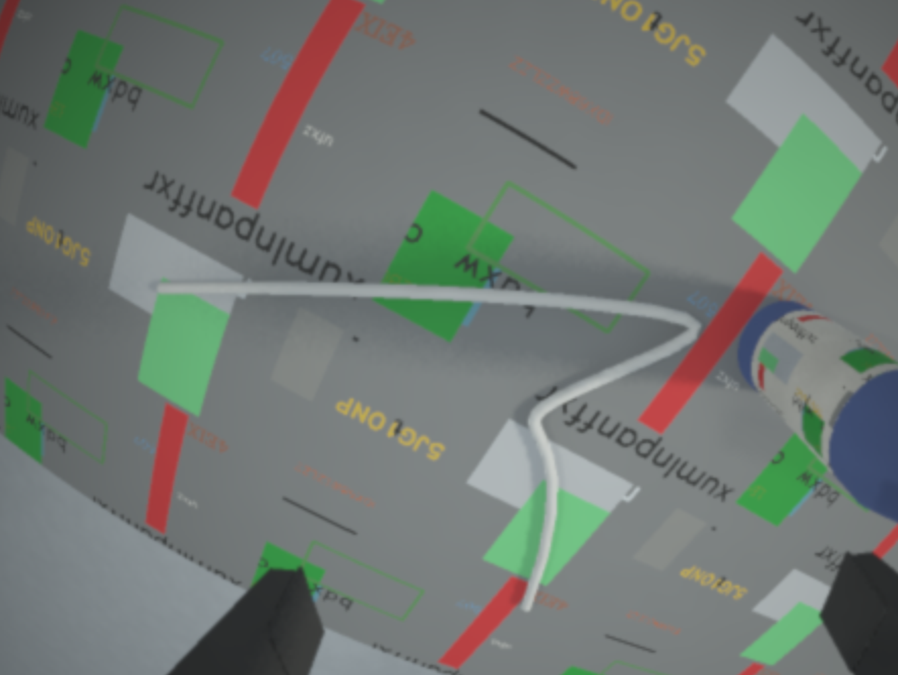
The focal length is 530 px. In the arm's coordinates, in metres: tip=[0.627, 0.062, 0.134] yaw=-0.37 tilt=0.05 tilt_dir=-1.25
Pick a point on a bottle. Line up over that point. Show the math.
Bottle: at (880, 434)
Where the gripper would land: (540, 344)
Error right in the image ~ 0.087 m
Error up in the image ~ 0.008 m (measured parallel to the ground, though from here the point appears below the landing spot)
Image right, in the arm's axes = (cos(yaw), sin(yaw)) = (cos(-0.37), sin(-0.37)) = (0.932, -0.362)
Image up, in the arm's axes = (-sin(yaw), cos(yaw)) = (0.362, 0.932)
Move = error right * image right + error up * image up = 0.087 * (0.932, -0.362) + 0.008 * (0.362, 0.932) = (0.084, -0.024) m
New position = tip + move = (0.627, 0.062) + (0.084, -0.024) = (0.711, 0.038) m
Length of the move = sqrt(0.084**2 + (-0.024)**2) = 0.087 m
Lined up before moving (within 0.02 m)? 0.087 >= 0.02, so no
